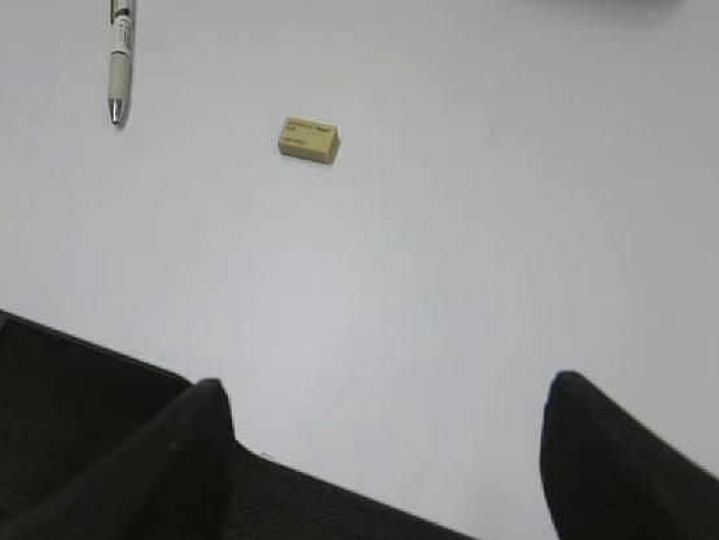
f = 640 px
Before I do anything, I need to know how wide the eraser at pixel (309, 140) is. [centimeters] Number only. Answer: 2.2
